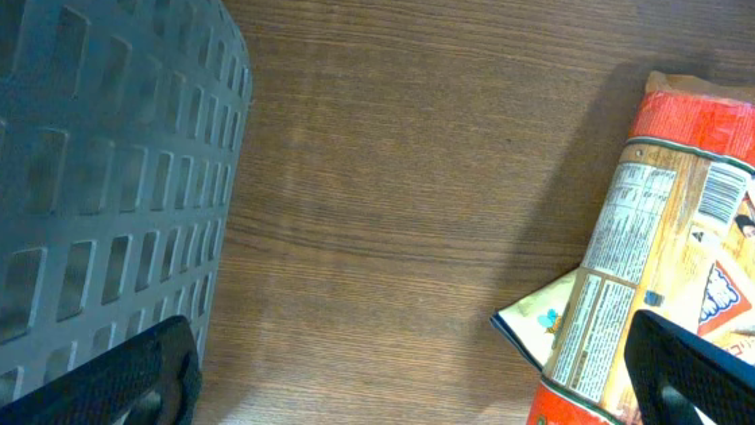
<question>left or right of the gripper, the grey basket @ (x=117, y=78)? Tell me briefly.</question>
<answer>Measured against the claw, the grey basket @ (x=117, y=78) lies left.</answer>
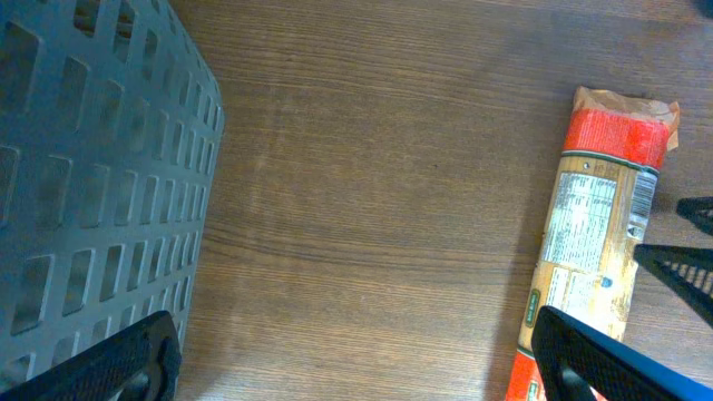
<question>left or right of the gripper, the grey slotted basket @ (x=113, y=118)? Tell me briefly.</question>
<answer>Measured against the claw, the grey slotted basket @ (x=113, y=118) lies left.</answer>
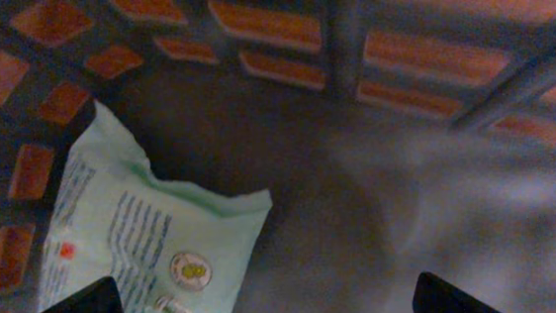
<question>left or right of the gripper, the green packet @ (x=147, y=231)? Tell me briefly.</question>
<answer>Measured against the claw, the green packet @ (x=147, y=231) lies left.</answer>
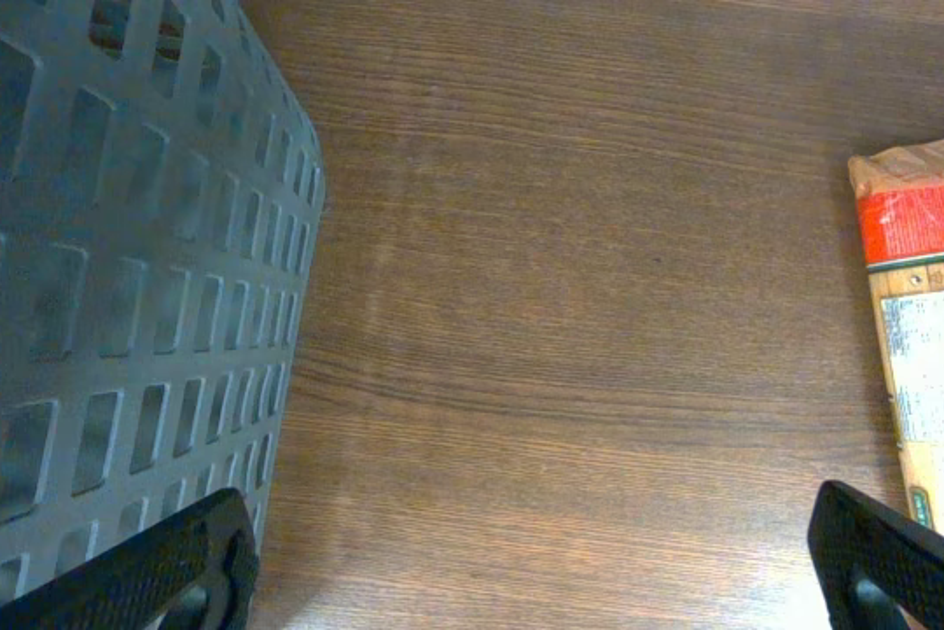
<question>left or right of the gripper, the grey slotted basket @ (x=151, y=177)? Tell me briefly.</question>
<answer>Measured against the claw, the grey slotted basket @ (x=151, y=177) lies left.</answer>
